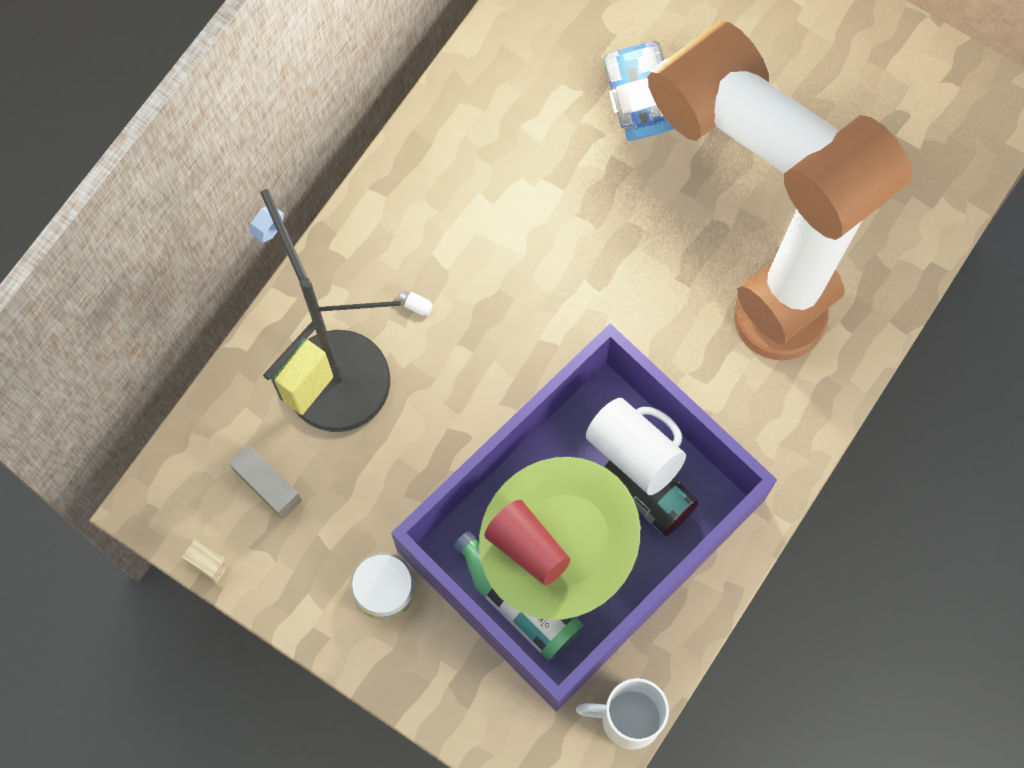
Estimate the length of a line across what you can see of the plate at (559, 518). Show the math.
Real size ~ 21.2 cm
Edge pixels: (559, 457), (559, 618)
Apparent size = 618 - 457 = 161 px
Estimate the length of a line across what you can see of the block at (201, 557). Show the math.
Real size ~ 5.8 cm
Edge pixels: (187, 548), (223, 572)
Apparent size = sqrt((223 - 187)**2 + (572 - 548)**2) = 43 px
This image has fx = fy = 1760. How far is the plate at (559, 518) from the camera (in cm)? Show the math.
Distance = focal length * real size / apparent size = 1760 * 21.2 / 161 = 231.8 cm
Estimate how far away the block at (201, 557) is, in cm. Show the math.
Distance = focal length * real size / apparent size = 1760 * 5.8 / 43 = 237.4 cm
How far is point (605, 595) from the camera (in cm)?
221.8
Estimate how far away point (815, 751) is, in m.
2.888
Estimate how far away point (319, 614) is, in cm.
233.3
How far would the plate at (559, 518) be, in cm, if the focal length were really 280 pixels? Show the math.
Distance = focal length * real size / apparent size = 280 * 21.2 / 161 = 36.9 cm
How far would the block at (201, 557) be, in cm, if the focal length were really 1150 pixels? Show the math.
Distance = focal length * real size / apparent size = 1150 * 5.8 / 43 = 155.1 cm
